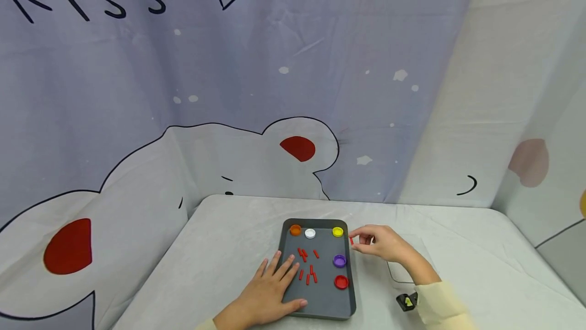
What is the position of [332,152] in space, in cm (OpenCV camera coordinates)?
(10.4, -4.4, 65.1)

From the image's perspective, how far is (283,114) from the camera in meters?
0.61

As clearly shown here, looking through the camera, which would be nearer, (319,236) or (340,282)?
(340,282)

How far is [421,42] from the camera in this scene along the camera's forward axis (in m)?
0.48

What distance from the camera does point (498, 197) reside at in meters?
0.71

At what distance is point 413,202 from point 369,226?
0.34 metres

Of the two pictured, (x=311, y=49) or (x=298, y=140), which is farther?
(x=298, y=140)

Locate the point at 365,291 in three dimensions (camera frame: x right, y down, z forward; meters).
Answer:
(0.162, 0.323, 0.524)

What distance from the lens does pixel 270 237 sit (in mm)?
678

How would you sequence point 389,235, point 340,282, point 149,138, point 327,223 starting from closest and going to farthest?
point 389,235 < point 340,282 < point 149,138 < point 327,223

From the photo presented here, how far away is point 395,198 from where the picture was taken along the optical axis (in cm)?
75.5

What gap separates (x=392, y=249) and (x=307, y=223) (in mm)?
290

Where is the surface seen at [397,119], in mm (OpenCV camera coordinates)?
(271, -137, 597)

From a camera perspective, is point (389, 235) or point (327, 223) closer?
point (389, 235)

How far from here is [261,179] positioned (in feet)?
2.55

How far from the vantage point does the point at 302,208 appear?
30.16 inches

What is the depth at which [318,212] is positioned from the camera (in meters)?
0.74

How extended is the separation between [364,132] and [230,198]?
52.8 centimetres

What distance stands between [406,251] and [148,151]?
670mm

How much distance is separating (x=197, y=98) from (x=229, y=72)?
12.4 centimetres

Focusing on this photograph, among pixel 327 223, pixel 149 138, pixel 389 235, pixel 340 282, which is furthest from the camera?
pixel 327 223

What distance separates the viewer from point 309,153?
68.4cm

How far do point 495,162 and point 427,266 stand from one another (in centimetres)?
45.2
